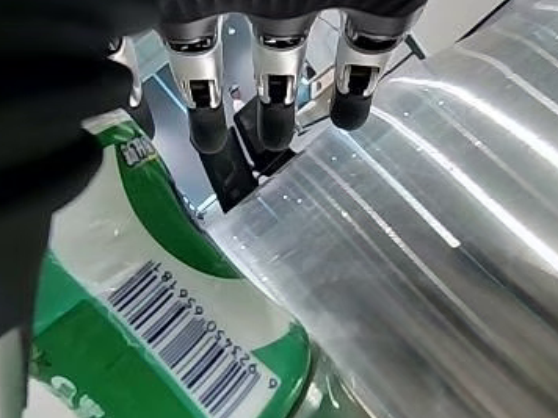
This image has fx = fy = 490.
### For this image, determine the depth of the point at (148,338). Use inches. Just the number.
3.5

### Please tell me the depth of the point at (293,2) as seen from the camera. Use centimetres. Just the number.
7.5

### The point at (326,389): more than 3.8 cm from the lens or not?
yes

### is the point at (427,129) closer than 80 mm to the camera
no

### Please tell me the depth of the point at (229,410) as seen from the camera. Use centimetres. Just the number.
8.4

